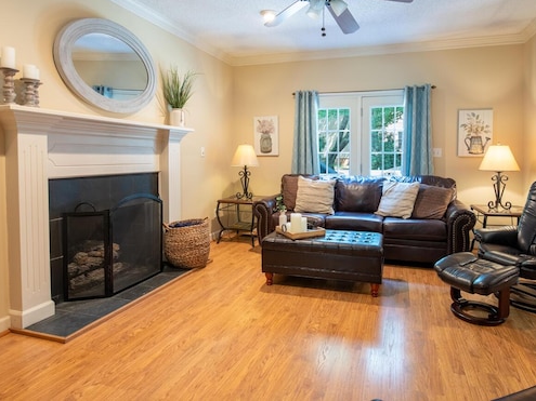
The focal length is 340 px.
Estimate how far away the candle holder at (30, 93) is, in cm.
235.5
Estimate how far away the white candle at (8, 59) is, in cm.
221.1
